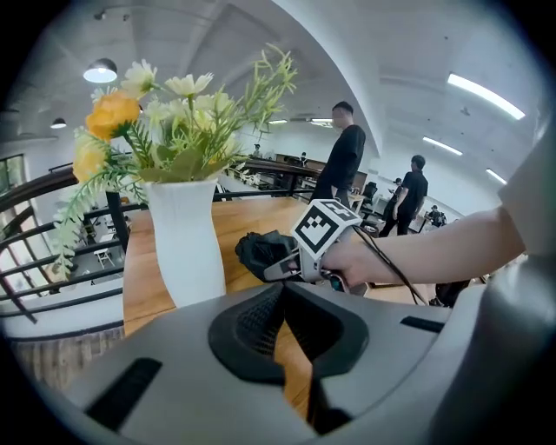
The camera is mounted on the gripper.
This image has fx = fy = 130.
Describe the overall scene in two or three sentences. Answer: A gripper reaches over a wooden table that holds a white vase of yellow, orange and white flowers, next to a dark crumpled item. An arm reaches in from the right, by a white block with a black square marker pattern. Behind the table are dark railings and people in dark clothes standing in a bright, open indoor space.
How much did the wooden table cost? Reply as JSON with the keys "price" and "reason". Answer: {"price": null, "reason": "The photo doesn't show what the table cost, so I can't tell."}
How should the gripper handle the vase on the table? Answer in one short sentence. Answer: Grip it gently around its body and keep it upright so it doesn't tip over.
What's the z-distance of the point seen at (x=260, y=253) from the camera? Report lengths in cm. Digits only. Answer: 28.8
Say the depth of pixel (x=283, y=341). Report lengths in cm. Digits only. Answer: 20.9
